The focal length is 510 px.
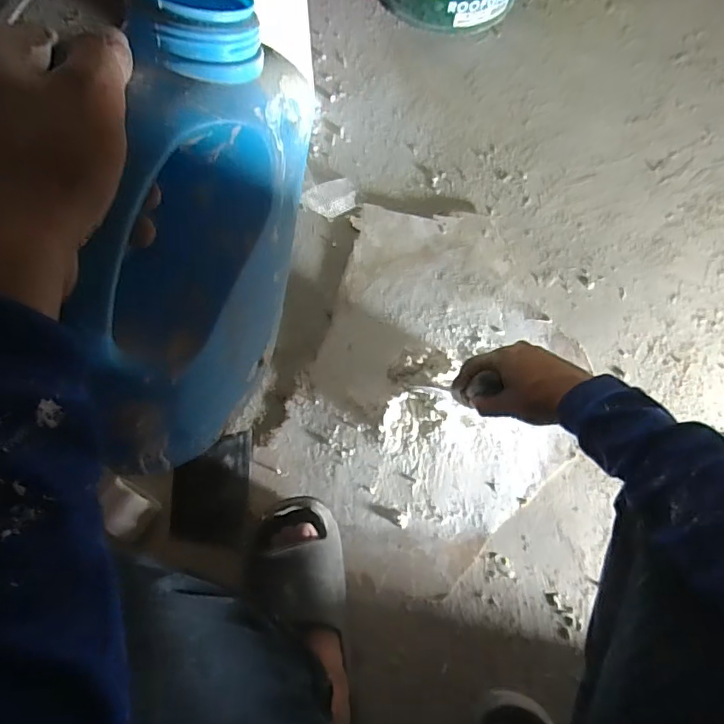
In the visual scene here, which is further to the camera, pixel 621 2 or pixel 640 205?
pixel 621 2

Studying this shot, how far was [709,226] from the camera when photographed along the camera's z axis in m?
0.80

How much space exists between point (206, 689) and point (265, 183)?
0.25 metres

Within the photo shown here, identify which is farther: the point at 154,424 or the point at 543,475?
the point at 543,475

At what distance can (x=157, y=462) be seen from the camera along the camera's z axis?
362 millimetres

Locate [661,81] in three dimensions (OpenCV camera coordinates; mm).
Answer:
(511, -479, 870)

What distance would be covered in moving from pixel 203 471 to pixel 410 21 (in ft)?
2.59

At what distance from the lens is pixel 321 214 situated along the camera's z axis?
0.76m

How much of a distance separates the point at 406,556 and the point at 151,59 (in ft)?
1.91

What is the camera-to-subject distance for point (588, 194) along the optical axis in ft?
2.63

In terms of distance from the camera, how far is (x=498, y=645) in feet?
2.05

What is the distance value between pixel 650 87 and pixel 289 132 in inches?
33.15

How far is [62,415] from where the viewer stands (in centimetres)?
16.7

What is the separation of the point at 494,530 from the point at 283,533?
27.1 centimetres

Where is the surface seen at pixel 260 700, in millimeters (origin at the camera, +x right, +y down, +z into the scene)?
(-44, 146, 219)

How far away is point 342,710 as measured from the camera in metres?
0.54

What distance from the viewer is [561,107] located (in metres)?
0.84

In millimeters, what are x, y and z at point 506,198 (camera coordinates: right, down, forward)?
(224, -253, 789)

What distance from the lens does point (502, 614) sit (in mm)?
637

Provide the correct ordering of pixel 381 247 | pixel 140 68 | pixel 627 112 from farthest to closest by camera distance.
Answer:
pixel 627 112 > pixel 381 247 > pixel 140 68

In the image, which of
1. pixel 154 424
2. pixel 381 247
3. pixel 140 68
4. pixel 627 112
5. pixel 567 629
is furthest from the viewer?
pixel 627 112

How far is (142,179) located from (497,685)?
65.3 centimetres

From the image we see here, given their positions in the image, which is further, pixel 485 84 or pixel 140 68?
pixel 485 84
